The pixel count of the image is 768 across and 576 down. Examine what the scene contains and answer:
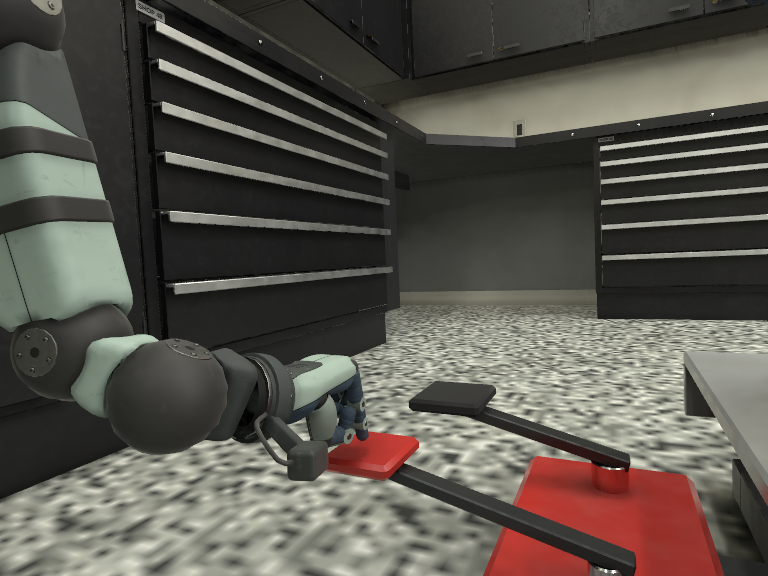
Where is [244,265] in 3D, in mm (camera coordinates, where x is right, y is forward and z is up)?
(-354, 1242, 57)

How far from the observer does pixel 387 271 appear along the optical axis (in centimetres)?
194.4

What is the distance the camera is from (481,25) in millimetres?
2956

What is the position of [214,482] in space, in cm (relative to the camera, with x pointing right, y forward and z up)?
(-27.6, 79.8, -31.7)

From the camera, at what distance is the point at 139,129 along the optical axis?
99.5 cm

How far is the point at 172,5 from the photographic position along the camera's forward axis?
3.364 ft

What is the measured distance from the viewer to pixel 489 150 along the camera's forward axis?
2.621m

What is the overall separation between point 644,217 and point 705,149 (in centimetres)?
38.0

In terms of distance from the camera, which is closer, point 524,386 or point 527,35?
point 524,386

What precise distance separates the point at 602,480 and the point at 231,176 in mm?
1026

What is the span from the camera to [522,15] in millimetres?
2851

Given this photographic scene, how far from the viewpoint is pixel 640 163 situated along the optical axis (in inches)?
91.78

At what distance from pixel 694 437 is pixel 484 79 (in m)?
2.864

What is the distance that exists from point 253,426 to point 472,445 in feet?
2.113

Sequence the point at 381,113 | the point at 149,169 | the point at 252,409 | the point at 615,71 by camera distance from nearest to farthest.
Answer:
1. the point at 252,409
2. the point at 149,169
3. the point at 381,113
4. the point at 615,71

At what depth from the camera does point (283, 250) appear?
138.8 centimetres

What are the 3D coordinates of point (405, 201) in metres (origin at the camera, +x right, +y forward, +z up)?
(0.159, 3.620, 0.639)

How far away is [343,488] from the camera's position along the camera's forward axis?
0.756m

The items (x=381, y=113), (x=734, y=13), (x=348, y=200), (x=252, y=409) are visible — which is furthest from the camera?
(x=734, y=13)

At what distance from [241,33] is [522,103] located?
2450 mm

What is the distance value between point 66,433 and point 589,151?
2.765m

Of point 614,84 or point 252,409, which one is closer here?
point 252,409

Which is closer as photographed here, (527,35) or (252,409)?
(252,409)
